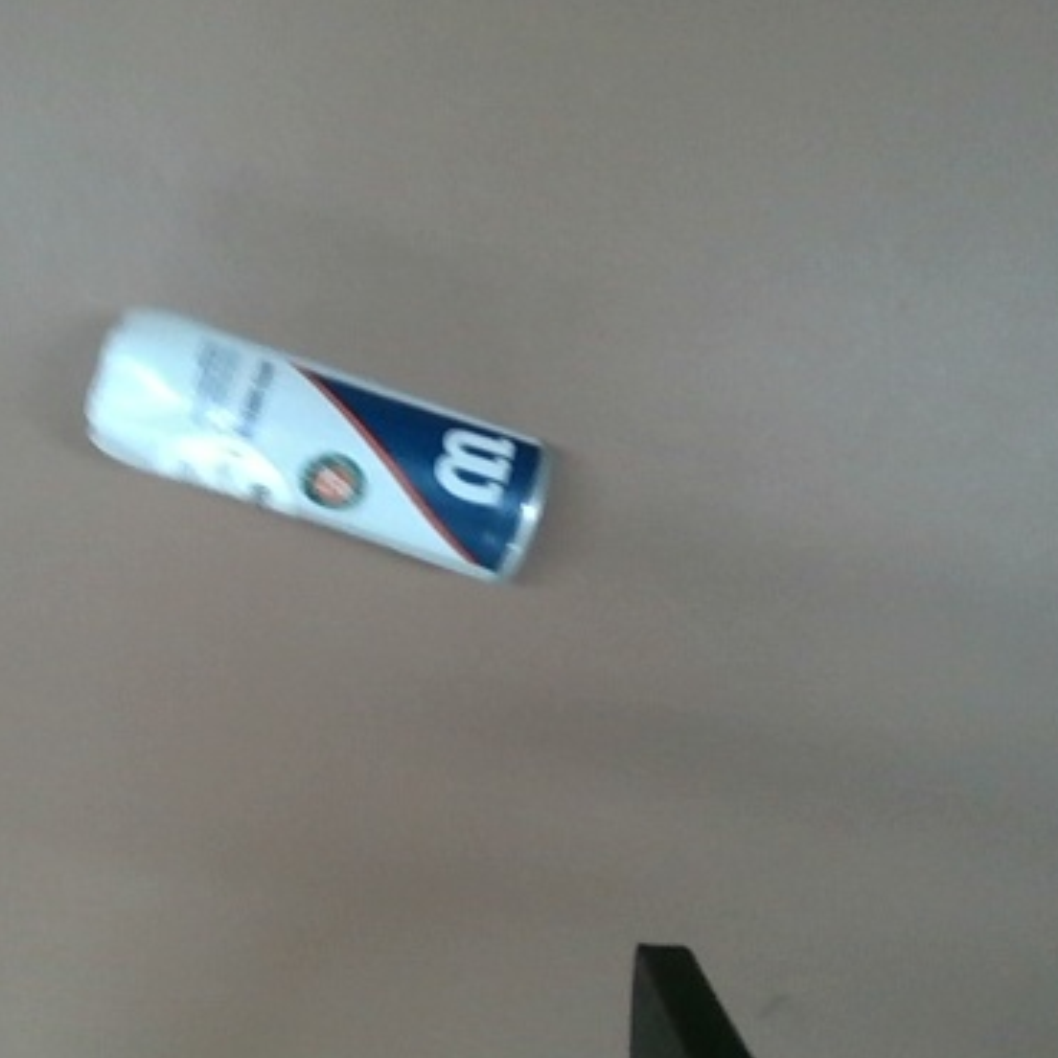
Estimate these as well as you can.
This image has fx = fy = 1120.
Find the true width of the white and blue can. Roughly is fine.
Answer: 7 cm
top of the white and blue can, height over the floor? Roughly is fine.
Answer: 8 cm
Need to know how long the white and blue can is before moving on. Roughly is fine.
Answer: 21 cm
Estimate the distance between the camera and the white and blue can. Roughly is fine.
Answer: 51 cm
